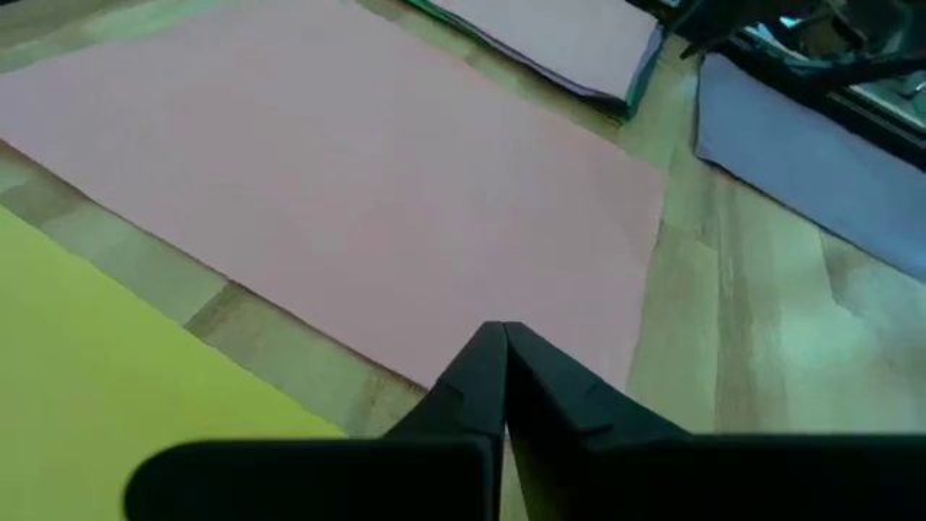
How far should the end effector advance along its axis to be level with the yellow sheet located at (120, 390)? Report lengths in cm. 3.1 cm.
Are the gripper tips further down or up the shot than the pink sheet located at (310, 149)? Down.
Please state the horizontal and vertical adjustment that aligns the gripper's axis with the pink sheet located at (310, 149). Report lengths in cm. 9.1 cm to the left; 3.0 cm up.
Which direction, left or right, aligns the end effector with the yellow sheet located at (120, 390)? Left.
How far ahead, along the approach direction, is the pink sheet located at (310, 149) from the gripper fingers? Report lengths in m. 0.148 m.
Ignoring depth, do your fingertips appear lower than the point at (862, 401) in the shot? No.
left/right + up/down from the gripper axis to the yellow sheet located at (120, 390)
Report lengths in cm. 12.3 cm to the left; 3.4 cm down.
